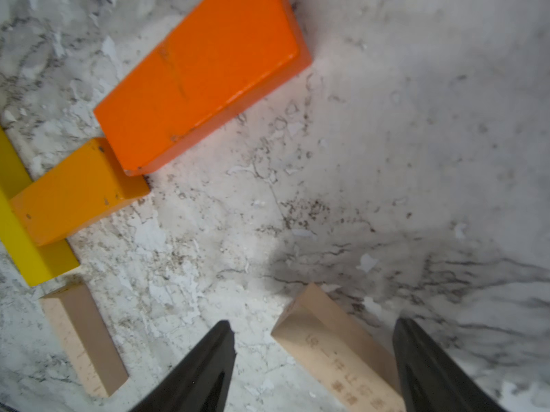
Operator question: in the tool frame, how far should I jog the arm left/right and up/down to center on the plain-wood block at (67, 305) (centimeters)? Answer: 16 cm to the left / 3 cm down
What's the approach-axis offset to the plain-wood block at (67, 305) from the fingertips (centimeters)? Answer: about 4 cm
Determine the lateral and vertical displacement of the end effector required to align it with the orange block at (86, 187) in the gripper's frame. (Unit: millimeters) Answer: 108 mm to the left / 45 mm up
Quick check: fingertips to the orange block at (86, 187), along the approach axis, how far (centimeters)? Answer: about 4 cm
